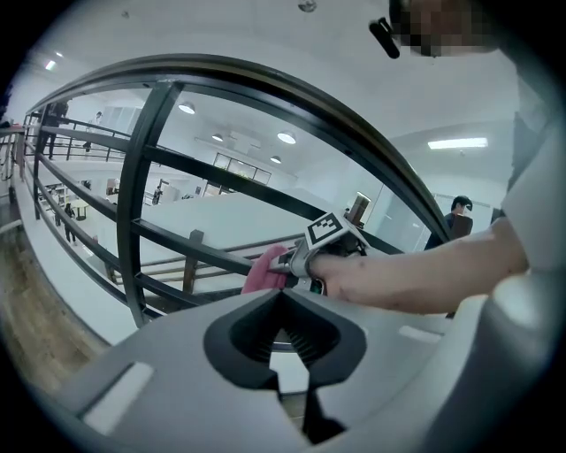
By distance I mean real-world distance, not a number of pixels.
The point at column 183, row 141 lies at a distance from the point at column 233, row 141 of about 2.25 m.
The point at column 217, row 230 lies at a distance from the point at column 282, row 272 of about 1.60 m.
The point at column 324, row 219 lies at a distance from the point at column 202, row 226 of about 1.77 m.
